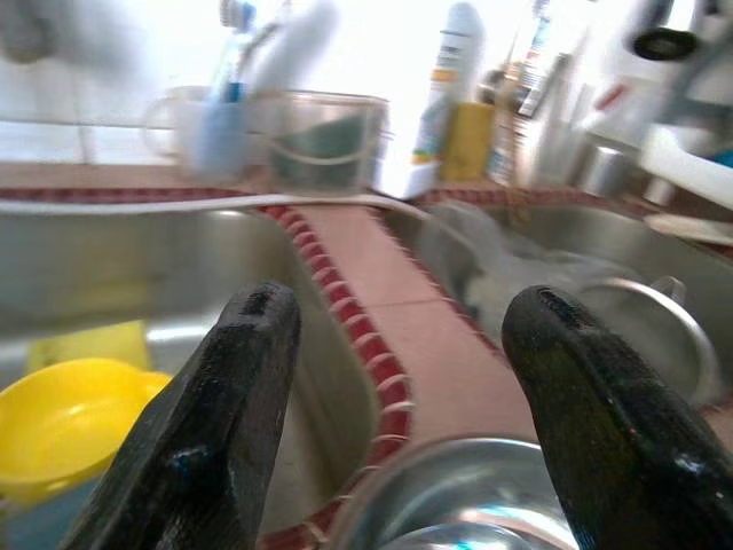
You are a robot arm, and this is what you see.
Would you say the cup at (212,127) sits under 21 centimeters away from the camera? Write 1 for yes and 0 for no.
0
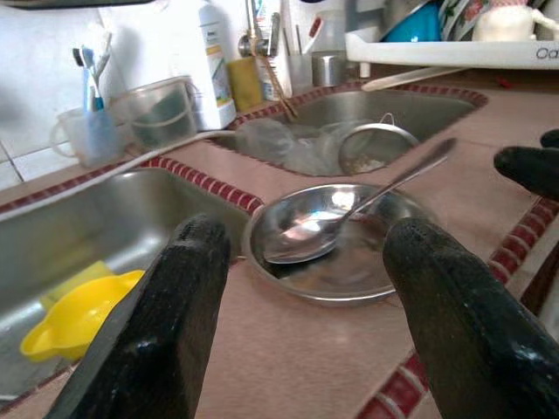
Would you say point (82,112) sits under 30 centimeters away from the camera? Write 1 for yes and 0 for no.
0
